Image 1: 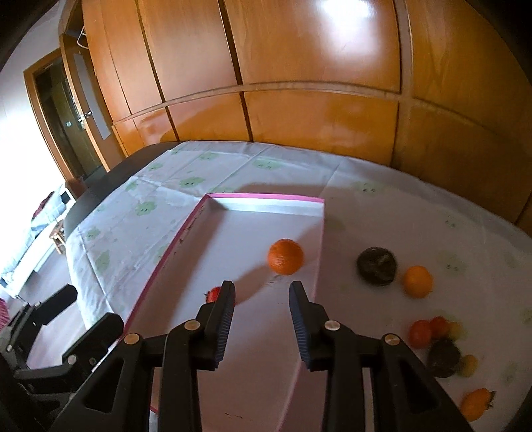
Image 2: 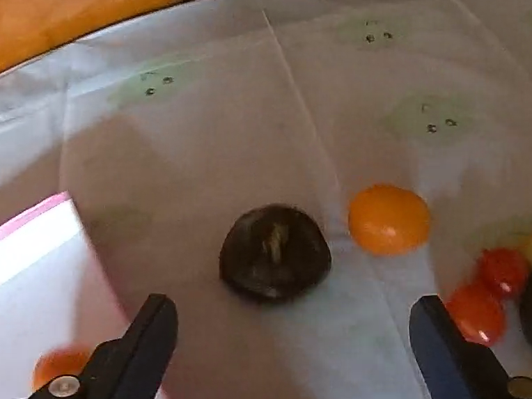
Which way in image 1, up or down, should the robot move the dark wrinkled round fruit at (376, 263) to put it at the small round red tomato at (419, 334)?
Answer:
down
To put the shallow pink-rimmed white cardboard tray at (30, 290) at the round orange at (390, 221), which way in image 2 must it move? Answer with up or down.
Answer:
up
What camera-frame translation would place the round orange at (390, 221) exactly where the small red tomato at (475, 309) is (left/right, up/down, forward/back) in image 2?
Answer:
34mm to the right, 37mm down, 22mm back
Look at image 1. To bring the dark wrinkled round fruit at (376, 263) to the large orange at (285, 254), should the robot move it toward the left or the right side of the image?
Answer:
left
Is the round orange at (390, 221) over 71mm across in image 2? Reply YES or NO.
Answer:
NO
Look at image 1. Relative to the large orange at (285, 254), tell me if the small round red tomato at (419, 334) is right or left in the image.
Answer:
right
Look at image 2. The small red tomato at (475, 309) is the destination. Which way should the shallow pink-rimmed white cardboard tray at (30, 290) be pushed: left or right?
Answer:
right
